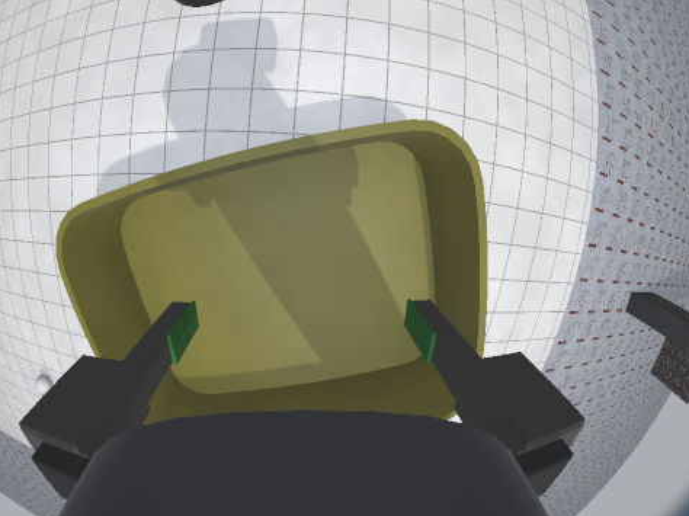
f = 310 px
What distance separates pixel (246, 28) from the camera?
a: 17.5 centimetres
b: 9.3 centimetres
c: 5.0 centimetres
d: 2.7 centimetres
a: 17.5 centimetres
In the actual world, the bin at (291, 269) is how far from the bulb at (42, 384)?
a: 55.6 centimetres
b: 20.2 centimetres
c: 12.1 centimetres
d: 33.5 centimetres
d: 33.5 centimetres
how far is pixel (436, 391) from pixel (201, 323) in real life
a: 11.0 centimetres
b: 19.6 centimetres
b: 19.6 centimetres
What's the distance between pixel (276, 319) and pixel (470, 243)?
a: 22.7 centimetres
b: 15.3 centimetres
b: 15.3 centimetres
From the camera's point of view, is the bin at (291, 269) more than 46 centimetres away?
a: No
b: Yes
a: No
